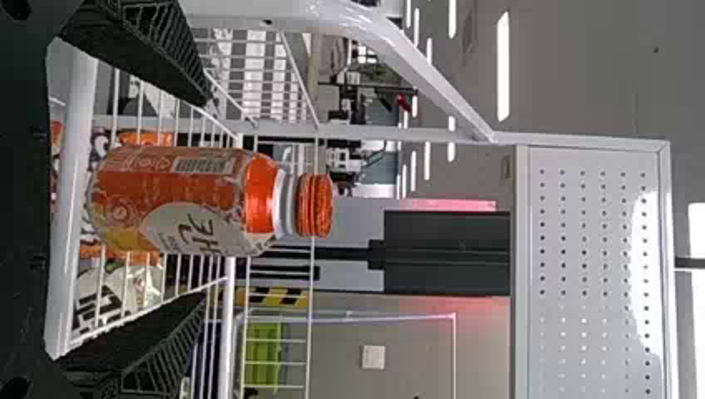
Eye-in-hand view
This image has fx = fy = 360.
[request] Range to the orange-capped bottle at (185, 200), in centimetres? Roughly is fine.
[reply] Its depth is about 19 centimetres.
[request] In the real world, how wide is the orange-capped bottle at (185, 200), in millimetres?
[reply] Best guess: 59 millimetres.
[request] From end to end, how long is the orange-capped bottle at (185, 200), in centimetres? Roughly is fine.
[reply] Estimated 13 centimetres.
